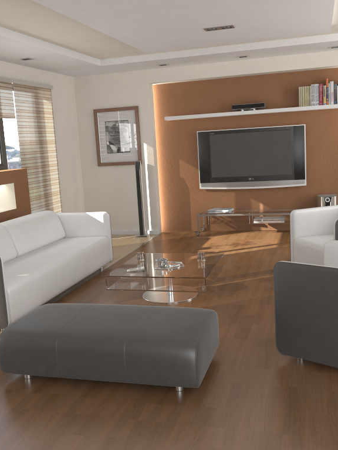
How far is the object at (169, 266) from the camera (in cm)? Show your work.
Edge pixels: (154, 266), (184, 266)
Actual size ≈ 27.7 cm
Size in pixels = 184 - 154 = 30 px
Focal length ≈ 520 px
Depth = focal length * actual size / size in pixels = 520 * 27.7 / 30 = 480.1 cm
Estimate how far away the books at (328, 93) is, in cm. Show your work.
Edge pixels: (328, 83), (328, 104)
Actual size ≈ 30.0 cm
Size in pixels = 104 - 83 = 21 px
Depth = focal length * actual size / size in pixels = 520 * 30.0 / 21 = 742.9 cm
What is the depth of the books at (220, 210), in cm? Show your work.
Edge pixels: (208, 210), (234, 210)
Actual size ≈ 39.5 cm
Size in pixels = 234 - 208 = 26 px
Depth = focal length * actual size / size in pixels = 520 * 39.5 / 26 = 790.0 cm
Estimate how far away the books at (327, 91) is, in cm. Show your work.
Edge pixels: (327, 78), (327, 104)
Actual size ≈ 36.1 cm
Size in pixels = 104 - 78 = 26 px
Depth = focal length * actual size / size in pixels = 520 * 36.1 / 26 = 722.0 cm
